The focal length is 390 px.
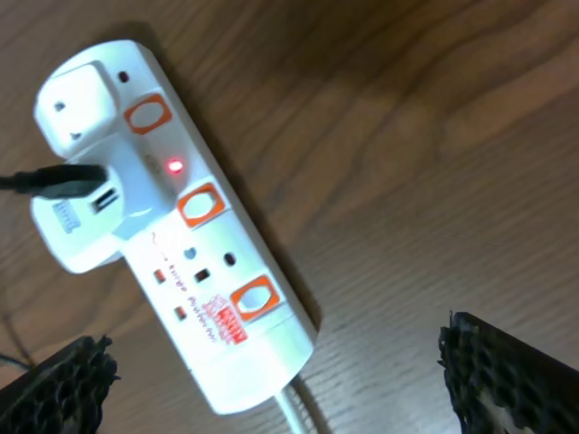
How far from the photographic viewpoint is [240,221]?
201 mm

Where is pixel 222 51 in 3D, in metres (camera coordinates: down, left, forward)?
(-0.090, 0.037, 0.210)

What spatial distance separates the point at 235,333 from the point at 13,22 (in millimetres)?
239

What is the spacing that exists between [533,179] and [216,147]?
6.16 inches

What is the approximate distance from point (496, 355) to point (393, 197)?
0.426ft

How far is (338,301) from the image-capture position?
21.1cm

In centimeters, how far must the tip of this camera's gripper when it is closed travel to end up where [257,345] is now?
10.6

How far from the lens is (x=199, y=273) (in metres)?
0.20

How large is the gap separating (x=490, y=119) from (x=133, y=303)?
220mm

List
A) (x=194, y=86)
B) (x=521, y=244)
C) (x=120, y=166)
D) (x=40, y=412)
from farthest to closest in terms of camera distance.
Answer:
(x=194, y=86)
(x=521, y=244)
(x=120, y=166)
(x=40, y=412)

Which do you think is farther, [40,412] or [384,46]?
[384,46]

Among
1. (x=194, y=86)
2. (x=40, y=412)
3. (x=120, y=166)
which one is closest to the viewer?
(x=40, y=412)

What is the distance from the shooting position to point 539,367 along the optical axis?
2.69 inches

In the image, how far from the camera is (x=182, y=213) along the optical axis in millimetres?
197

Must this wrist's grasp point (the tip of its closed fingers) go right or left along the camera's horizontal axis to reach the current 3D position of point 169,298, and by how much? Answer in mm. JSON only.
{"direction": "left", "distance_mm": 57}

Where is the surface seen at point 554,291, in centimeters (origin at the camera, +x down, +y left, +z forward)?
(3.4, -12.2, 18.9)

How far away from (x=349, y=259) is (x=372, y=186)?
4.0 cm

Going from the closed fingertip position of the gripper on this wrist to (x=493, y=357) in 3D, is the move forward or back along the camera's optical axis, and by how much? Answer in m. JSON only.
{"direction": "back", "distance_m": 0.019}

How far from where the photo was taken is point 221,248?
19.7cm

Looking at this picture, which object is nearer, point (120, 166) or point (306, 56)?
point (120, 166)

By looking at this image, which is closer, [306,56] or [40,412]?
[40,412]

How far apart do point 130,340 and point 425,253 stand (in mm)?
183

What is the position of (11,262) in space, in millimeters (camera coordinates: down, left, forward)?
(31, 192, 255)

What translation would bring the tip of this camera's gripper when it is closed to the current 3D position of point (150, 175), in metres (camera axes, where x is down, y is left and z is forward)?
(-0.053, 0.055, 0.075)

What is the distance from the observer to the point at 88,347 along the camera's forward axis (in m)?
0.09

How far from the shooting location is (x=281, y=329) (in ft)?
0.65

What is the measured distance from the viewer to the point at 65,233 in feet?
0.57
